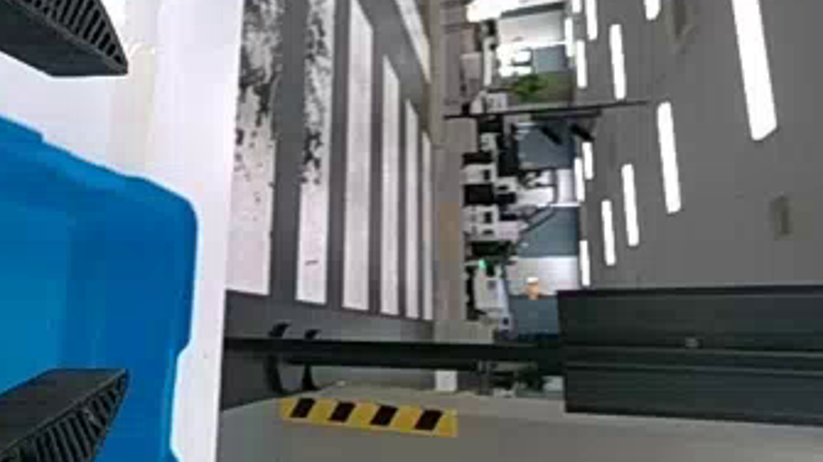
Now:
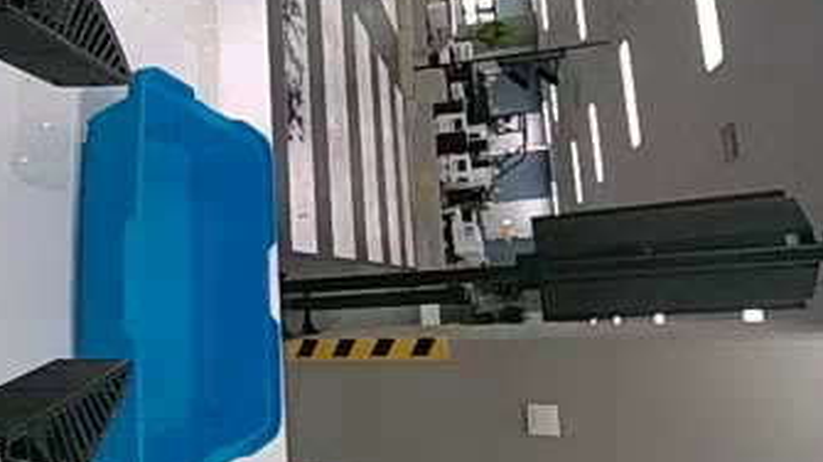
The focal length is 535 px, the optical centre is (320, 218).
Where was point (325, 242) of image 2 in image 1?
[335, 291]
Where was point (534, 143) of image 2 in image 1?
[565, 200]
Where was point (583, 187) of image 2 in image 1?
[615, 249]
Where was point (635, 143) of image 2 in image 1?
[673, 208]
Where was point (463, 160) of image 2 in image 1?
[489, 213]
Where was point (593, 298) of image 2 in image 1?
[625, 392]
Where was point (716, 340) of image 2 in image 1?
[766, 445]
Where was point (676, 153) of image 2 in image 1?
[718, 223]
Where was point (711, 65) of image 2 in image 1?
[759, 133]
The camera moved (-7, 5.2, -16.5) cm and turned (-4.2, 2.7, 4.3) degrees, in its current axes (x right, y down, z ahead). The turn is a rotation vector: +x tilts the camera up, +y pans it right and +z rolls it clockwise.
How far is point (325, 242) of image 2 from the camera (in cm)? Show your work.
In image 1: (335, 291)
Lens distortion: small
With the camera's turn undone = (335, 291) rotated by (4.2, -2.7, -4.3) degrees = (314, 251)
Shift in x = 314 − 325 = -11 px
Pixels from centre = 314 − 320 = -6 px
Depth = (focal length × move right − pixels from centre × move ahead) ÷ shift = (535 × (-7) − (-6) × (-16.5)) ÷ (-11) = (-3745 − 99) ÷ (-11) = -3844 ÷ (-11) = 349.5 cm
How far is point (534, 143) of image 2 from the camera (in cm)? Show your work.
In image 1: (565, 200)
Lens distortion: small
With the camera's turn undone = (565, 200) rotated by (4.2, -2.7, -4.3) degrees = (533, 144)
Shift in x = 533 − 534 = -1 px, too small to triangulate
Depth by eye ≈ 886.4 cm
